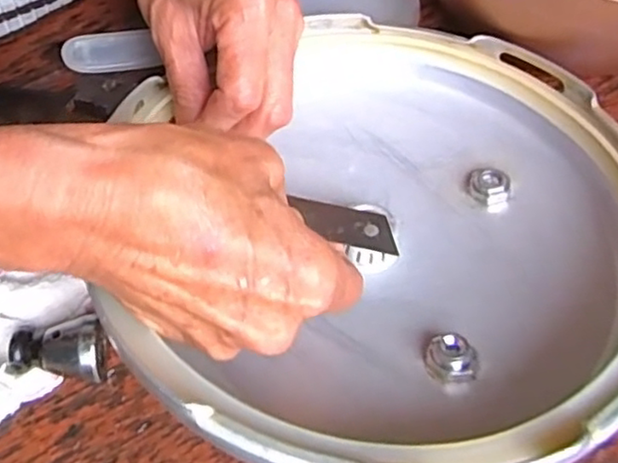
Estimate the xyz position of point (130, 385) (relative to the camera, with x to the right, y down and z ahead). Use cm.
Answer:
(-7.8, 6.6, 28.0)

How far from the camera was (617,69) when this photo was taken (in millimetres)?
321

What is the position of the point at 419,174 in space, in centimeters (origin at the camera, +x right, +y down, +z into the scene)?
(5.1, -2.7, 31.0)

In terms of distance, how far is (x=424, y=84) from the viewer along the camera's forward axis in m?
0.337

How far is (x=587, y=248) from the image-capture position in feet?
0.898

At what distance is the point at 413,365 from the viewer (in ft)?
0.810

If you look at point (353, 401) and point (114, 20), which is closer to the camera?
point (353, 401)

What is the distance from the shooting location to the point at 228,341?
0.677 ft

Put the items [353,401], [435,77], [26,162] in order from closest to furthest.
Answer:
[26,162] → [353,401] → [435,77]

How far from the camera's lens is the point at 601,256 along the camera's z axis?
27.0cm

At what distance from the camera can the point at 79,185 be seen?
0.554ft

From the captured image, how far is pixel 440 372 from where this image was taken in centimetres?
24.3

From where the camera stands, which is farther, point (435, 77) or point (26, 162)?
point (435, 77)

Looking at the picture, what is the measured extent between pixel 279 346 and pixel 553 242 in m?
0.136

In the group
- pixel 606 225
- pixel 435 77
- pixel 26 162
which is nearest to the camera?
pixel 26 162

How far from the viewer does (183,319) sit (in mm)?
203

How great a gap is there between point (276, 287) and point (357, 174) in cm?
12.8

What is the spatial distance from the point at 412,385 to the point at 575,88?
0.153 metres

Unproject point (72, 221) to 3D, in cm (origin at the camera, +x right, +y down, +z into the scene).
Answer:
(-6.5, -0.3, 17.2)

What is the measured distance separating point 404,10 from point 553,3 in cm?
8.9

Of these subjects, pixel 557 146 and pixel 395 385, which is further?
pixel 557 146

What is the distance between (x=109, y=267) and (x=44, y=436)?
12.6 cm

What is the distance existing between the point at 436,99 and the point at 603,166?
0.087 metres
